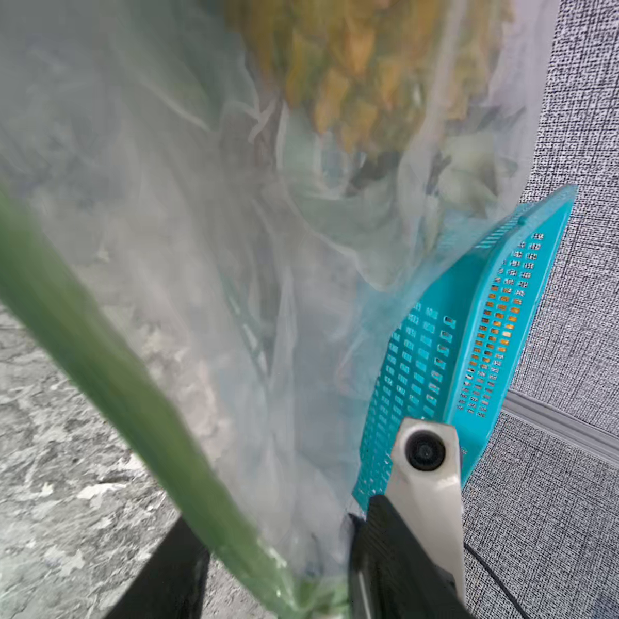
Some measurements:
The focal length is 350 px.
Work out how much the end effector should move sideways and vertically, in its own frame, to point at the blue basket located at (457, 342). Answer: right 11.1 cm, then down 2.8 cm
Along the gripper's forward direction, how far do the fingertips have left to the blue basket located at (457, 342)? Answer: 13.0 cm
